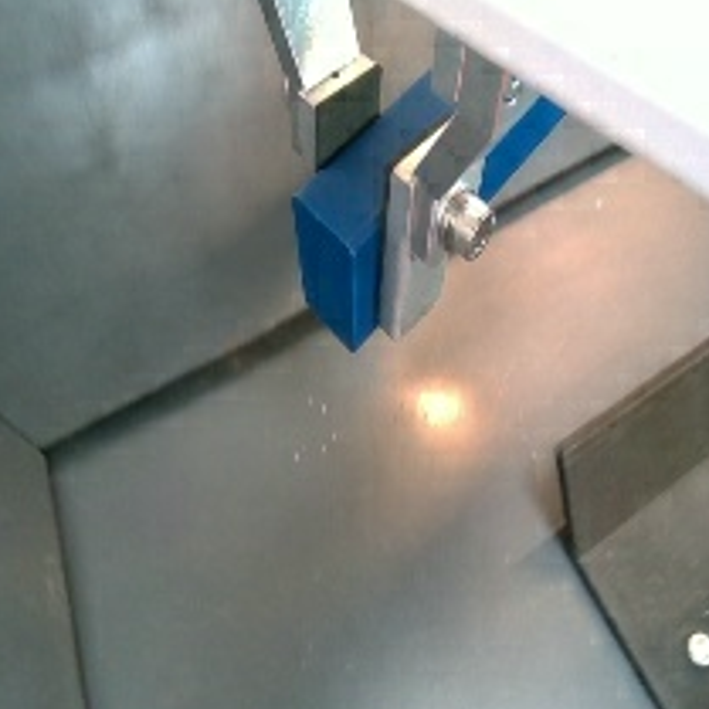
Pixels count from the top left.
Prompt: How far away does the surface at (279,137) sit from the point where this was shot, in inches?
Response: It's about 10.9in away.

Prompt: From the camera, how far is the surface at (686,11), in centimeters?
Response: 6.3cm from the camera.

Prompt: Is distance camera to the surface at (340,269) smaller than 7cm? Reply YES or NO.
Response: NO

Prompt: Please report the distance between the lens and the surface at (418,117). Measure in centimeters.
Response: Close to 15.0cm.

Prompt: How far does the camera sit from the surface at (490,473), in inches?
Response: I'd say 10.2in.

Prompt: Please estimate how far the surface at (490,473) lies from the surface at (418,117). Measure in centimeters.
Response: They're about 15.0cm apart.

